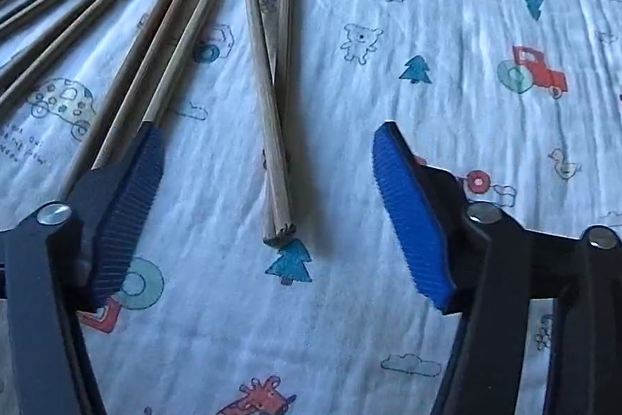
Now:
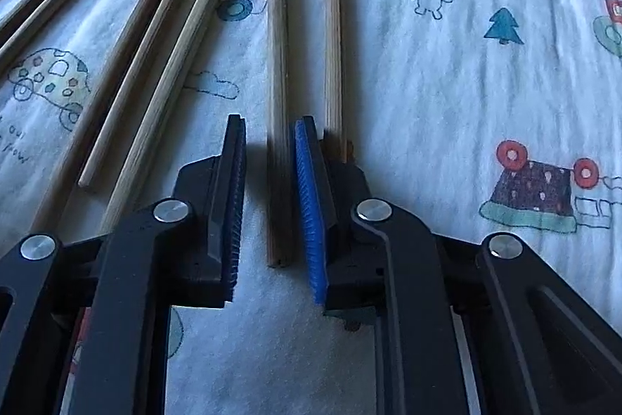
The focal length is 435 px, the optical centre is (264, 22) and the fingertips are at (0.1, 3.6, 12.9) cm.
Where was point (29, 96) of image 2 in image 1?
[45, 114]
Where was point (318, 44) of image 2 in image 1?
[267, 81]
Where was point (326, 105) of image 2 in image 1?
[269, 126]
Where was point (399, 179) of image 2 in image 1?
[323, 179]
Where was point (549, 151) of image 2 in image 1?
[446, 164]
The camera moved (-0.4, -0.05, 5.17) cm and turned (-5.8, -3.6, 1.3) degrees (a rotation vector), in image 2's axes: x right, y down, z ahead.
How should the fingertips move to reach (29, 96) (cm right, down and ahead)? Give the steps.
Match in image 1: (45, 114)
Lens distortion: large, but it has little effect on this depth
Without the rotation = (45, 114) rotated by (5.8, 3.6, -1.3) degrees = (83, 71)
Shift in x = 83 - 29 = 54 px
Pixels from centre = 83 - 264 = -181 px
Depth = (focal length × move right - pixels from centre × move ahead) / shift = (435 × (-0.4) - (-181) × 5.17) / 54 = (-174 - (-935.77)) / 54 = 761.77 / 54 = 14.1 cm
Right of the camera ≈ -8.6 cm
Down from the camera ≈ 2.7 cm
From the fingertips = (right, down, depth) - fingertips = (-8.6, 2.7, 14.1) - (0.1, 3.6, 12.9) = (-8.7, -0.9, 1.2) cm
Between the fingers? no
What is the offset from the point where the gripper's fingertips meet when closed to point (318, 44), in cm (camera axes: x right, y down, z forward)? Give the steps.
Match in image 1: (267, 81)
Lens distortion: small
Without the rotation = (267, 81) rotated by (5.8, 3.6, -1.3) degrees = (295, 36)
Shift in x = 295 - 318 = -23 px
Pixels from centre = 295 - 264 = 31 px
Depth = (focal length × move right - pixels from centre × move ahead) / shift = (435 × (-0.4) - 31 × 5.17) / (-23) = (-174 - 160.27) / (-23) = -334.27 / (-23) = 14.5 cm
Right of the camera = (x - centre x) × depth / focal length = (318 - 264) × 14.5 / 435 = 1.8 cm
Down from the camera = (y - centre y) × depth / focal length = (44 - 22) × 14.5 / 435 = 0.7 cm
From the fingertips = (right, down, depth) - fingertips = (1.8, 0.7, 14.5) - (0.1, 3.6, 12.9) = (1.7, -2.9, 1.6) cm
Between the fingers? no
